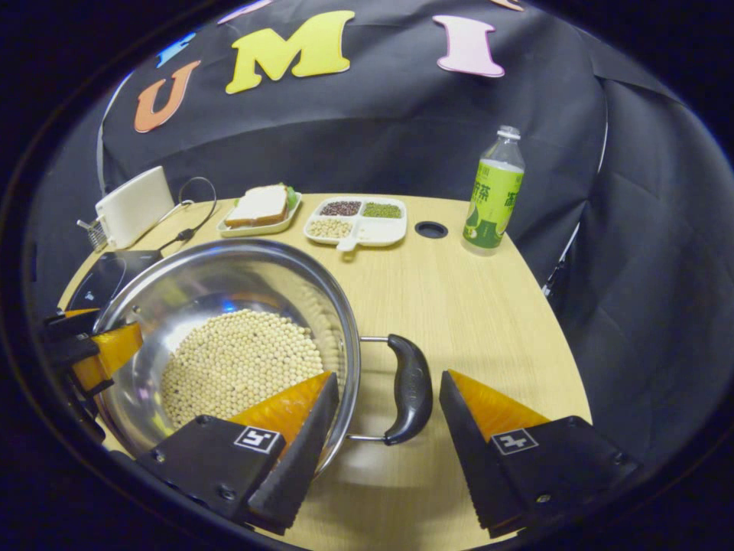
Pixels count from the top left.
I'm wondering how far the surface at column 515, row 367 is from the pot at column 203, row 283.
344 millimetres
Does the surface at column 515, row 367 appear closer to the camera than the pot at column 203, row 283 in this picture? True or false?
true
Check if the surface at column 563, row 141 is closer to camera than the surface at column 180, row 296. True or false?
false
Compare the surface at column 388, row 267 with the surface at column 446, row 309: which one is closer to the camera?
the surface at column 446, row 309
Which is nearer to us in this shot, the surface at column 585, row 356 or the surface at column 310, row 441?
the surface at column 310, row 441
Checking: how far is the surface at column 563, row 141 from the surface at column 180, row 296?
891 millimetres
